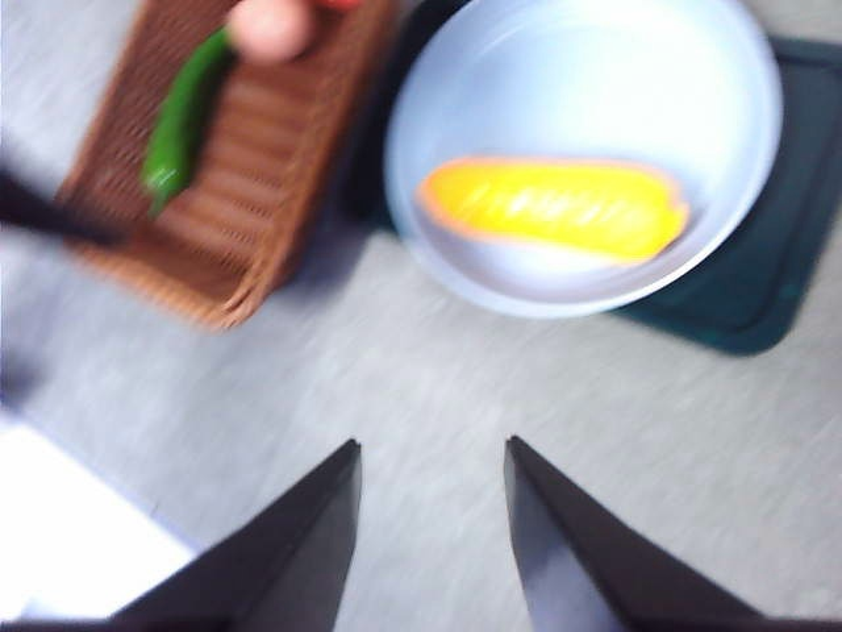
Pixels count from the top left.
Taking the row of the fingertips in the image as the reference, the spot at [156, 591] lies below it.
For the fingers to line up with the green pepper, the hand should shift 17.9 centimetres left.
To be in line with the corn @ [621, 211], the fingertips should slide 8.9 centimetres right.
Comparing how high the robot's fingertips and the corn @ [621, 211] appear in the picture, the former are lower.
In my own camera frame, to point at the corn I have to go up.
